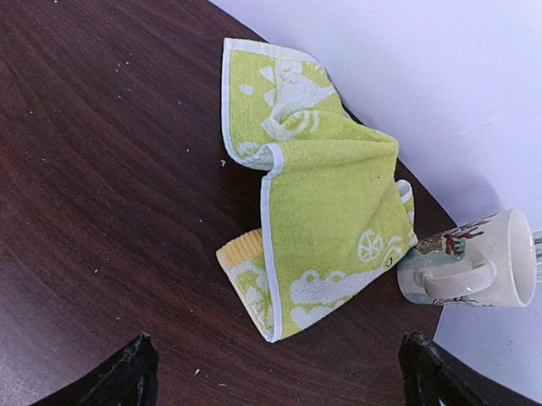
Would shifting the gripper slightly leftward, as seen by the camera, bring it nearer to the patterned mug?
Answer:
no
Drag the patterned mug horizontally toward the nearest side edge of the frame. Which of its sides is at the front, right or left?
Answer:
right
